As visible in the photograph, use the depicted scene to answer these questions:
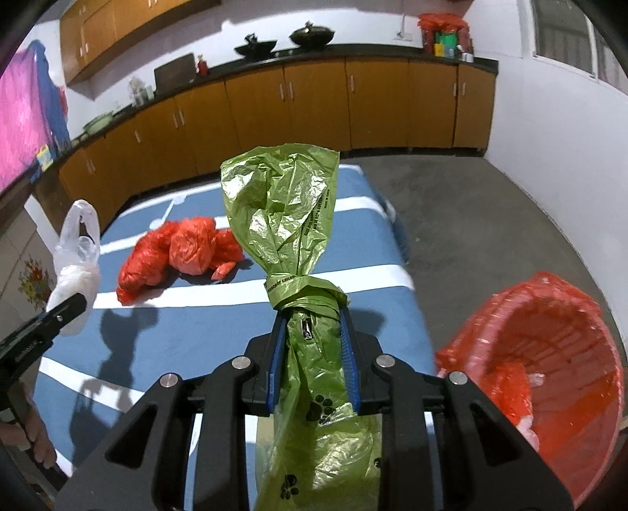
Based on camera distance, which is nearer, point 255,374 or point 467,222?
point 255,374

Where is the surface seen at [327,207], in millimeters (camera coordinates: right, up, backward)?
(7, 25, -123)

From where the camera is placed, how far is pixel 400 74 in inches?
45.34

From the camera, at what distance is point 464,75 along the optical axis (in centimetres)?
106.9

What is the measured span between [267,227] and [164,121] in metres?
1.795

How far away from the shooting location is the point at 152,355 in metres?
0.189

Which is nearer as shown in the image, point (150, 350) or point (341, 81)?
point (150, 350)

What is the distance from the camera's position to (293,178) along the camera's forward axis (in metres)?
0.123

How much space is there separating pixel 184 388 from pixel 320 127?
64.13 inches

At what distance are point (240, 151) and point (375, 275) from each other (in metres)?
1.581

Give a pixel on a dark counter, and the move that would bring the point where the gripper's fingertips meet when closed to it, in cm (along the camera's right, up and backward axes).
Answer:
(353, 51), offset (24.2, 127.3, -93.6)

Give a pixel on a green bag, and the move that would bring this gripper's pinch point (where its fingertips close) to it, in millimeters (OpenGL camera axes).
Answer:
(283,219), offset (-16, 54, 9)

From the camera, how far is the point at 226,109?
4.237 feet

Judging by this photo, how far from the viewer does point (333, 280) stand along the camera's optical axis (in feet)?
0.775

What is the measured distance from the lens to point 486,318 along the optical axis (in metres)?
0.186

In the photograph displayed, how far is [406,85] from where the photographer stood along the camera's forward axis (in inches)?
47.18

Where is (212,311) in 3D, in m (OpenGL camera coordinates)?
(-0.101, -0.056, -0.224)

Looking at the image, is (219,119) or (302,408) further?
(219,119)

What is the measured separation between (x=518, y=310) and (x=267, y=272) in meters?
0.241

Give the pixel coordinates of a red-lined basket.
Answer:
(550, 353)
